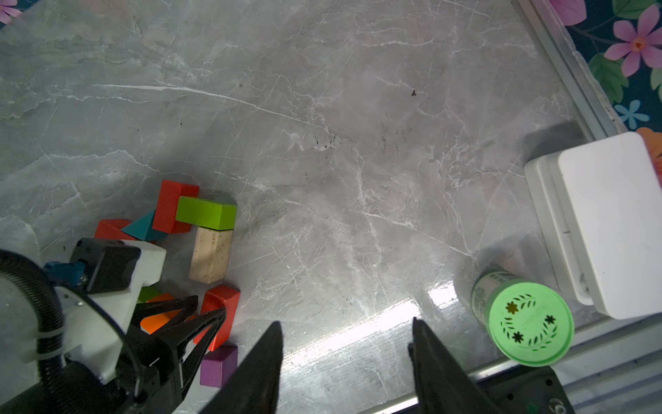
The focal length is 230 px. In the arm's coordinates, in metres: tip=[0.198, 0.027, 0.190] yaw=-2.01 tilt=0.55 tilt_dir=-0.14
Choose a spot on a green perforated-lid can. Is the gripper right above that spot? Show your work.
Green perforated-lid can: at (527, 322)
Spot straight below the gripper: (366, 259)
Error right in the picture ≈ 0.143 m
Error up in the picture ≈ -0.039 m
Picture right, in the arm's axes = (cos(yaw), sin(yaw)) = (cos(-2.01), sin(-2.01)) = (-0.425, -0.905)
Picture up, in the arm's axes = (-sin(yaw), cos(yaw)) = (0.905, -0.425)
Move = error right * picture right + error up * picture up = 0.143 * (-0.425, -0.905) + (-0.039) * (0.905, -0.425) = (-0.096, -0.113) m
Goal = tip + move = (0.198, 0.027) + (-0.096, -0.113) = (0.102, -0.086) m
Length of the move = sqrt((-0.096)^2 + (-0.113)^2) = 0.148 m
Lined up (within 0.02 m)? 0.148 >= 0.02, so no
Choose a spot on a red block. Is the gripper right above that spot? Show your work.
Red block: at (171, 208)
Spot straight below the gripper: (366, 259)
Error right in the picture ≈ -0.241 m
Error up in the picture ≈ 0.057 m
Picture right, in the arm's axes = (cos(yaw), sin(yaw)) = (cos(-2.01), sin(-2.01)) = (-0.425, -0.905)
Picture up, in the arm's axes = (-sin(yaw), cos(yaw)) = (0.905, -0.425)
Move = error right * picture right + error up * picture up = -0.241 * (-0.425, -0.905) + 0.057 * (0.905, -0.425) = (0.154, 0.194) m
Goal = tip + move = (0.198, 0.027) + (0.154, 0.194) = (0.352, 0.221) m
Length of the move = sqrt(0.154^2 + 0.194^2) = 0.248 m
Lined up (within 0.02 m)? 0.248 >= 0.02, so no
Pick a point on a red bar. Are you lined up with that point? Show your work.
Red bar: at (228, 314)
Spot straight below the gripper: (366, 259)
Error right in the picture ≈ -0.170 m
Error up in the picture ≈ -0.067 m
Picture right, in the arm's axes = (cos(yaw), sin(yaw)) = (cos(-2.01), sin(-2.01)) = (-0.425, -0.905)
Picture up, in the arm's axes = (-sin(yaw), cos(yaw)) = (0.905, -0.425)
Move = error right * picture right + error up * picture up = -0.170 * (-0.425, -0.905) + (-0.067) * (0.905, -0.425) = (0.012, 0.182) m
Goal = tip + move = (0.198, 0.027) + (0.012, 0.182) = (0.210, 0.209) m
Length of the move = sqrt(0.012^2 + 0.182^2) = 0.182 m
Lined up (within 0.02 m)? 0.182 >= 0.02, so no
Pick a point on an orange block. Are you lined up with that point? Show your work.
Orange block: at (159, 317)
Spot straight below the gripper: (366, 259)
Error right in the picture ≈ -0.225 m
Error up in the picture ≈ -0.057 m
Picture right, in the arm's axes = (cos(yaw), sin(yaw)) = (cos(-2.01), sin(-2.01)) = (-0.425, -0.905)
Picture up, in the arm's axes = (-sin(yaw), cos(yaw)) = (0.905, -0.425)
Move = error right * picture right + error up * picture up = -0.225 * (-0.425, -0.905) + (-0.057) * (0.905, -0.425) = (0.044, 0.228) m
Goal = tip + move = (0.198, 0.027) + (0.044, 0.228) = (0.242, 0.255) m
Length of the move = sqrt(0.044^2 + 0.228^2) = 0.232 m
Lined up (within 0.02 m)? 0.232 >= 0.02, so no
